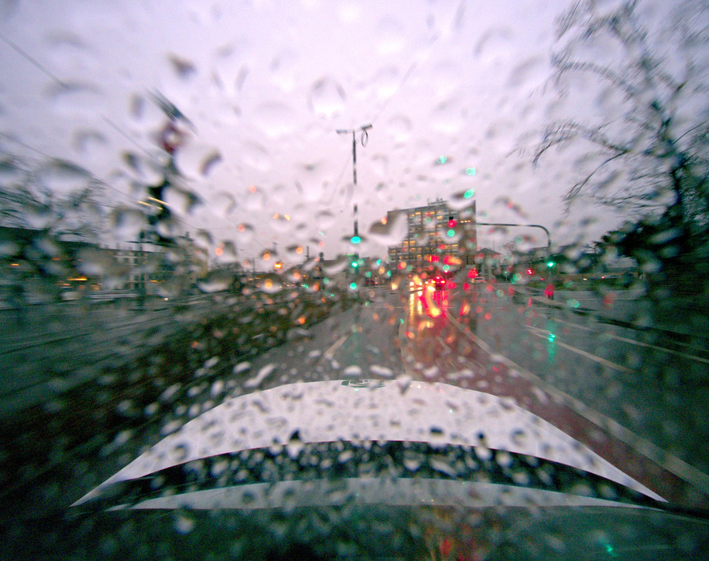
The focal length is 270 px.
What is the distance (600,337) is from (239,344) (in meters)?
9.00

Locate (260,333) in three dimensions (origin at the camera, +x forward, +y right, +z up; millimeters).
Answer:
(6323, -2351, -1284)

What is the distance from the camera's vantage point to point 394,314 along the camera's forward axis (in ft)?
92.3

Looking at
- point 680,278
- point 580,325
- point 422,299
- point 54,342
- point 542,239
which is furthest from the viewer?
point 542,239

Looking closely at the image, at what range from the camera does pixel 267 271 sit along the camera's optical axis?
20455 millimetres

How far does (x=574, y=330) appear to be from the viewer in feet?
26.4

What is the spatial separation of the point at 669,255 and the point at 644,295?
634 centimetres

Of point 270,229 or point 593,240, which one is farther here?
point 270,229

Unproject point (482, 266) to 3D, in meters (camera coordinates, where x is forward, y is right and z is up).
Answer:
(64.93, 30.13, 2.93)

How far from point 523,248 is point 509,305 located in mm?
11398

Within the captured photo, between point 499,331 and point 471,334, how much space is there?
3.92 feet

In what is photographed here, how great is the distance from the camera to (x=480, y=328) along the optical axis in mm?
8309

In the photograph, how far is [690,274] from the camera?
37.1 ft

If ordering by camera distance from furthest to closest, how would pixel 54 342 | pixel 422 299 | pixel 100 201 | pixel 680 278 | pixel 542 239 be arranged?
pixel 542 239 > pixel 422 299 > pixel 680 278 > pixel 100 201 > pixel 54 342

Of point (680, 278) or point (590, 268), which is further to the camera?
point (590, 268)

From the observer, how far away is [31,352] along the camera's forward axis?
274 cm

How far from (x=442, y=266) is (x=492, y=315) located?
680 inches

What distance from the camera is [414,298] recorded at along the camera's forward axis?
2792 centimetres

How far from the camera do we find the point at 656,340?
6694mm

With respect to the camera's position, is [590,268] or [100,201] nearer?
[100,201]

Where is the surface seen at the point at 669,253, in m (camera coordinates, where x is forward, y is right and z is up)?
(14.36, 16.80, 1.37)

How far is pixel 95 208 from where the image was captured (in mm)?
4435

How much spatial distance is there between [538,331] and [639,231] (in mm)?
13794
